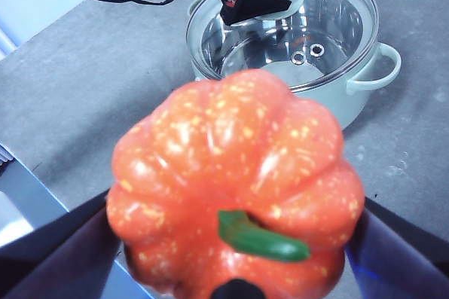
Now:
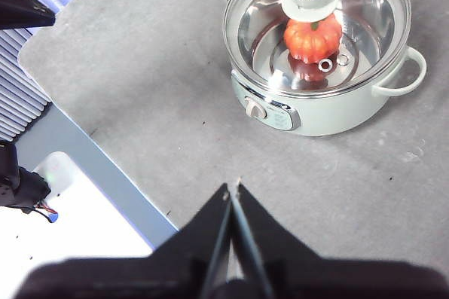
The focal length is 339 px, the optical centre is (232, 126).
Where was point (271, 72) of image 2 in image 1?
hidden
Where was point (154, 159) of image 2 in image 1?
hidden
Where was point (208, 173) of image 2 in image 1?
hidden
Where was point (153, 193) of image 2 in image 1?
hidden
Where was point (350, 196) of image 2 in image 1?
hidden
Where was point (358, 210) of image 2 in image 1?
hidden
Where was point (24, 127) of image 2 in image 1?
out of view
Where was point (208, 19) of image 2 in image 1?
[172, 49]
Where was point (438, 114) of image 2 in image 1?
[416, 125]
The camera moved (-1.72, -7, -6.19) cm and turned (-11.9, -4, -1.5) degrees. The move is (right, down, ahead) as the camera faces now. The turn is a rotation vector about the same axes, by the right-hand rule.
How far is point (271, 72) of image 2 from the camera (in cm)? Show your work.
Match in image 1: hidden, so can't triangulate
Depth ≈ 55.7 cm
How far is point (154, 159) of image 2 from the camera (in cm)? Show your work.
Match in image 1: hidden, so can't triangulate
Depth ≈ 57.2 cm
